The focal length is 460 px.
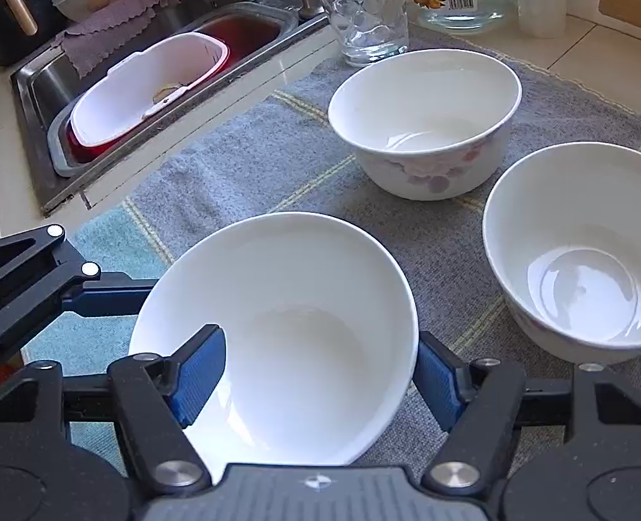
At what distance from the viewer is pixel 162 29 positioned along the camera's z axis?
852mm

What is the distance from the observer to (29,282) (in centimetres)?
17.9

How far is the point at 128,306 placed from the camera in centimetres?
18.7

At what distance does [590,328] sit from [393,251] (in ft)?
0.37

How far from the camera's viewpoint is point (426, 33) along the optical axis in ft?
1.30

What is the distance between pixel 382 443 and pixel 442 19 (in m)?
0.37

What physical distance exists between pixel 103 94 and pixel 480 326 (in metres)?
0.57

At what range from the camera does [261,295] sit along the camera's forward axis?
184 mm

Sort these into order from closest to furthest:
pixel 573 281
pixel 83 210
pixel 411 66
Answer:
pixel 573 281
pixel 411 66
pixel 83 210

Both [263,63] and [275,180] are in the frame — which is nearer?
[275,180]

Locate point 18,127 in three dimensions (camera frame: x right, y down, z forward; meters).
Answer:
(-0.443, -0.188, 0.569)

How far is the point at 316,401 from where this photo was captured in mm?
162

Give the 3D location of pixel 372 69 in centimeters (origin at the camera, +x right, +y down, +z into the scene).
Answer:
(3.4, -12.3, 28.6)

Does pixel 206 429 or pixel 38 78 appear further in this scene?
pixel 38 78

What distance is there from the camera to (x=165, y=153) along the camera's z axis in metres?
0.39

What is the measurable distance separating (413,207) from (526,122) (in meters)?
0.10

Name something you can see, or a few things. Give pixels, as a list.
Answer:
- sink (157,93)
- glass tumbler (359,4)

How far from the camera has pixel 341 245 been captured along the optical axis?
0.17 metres
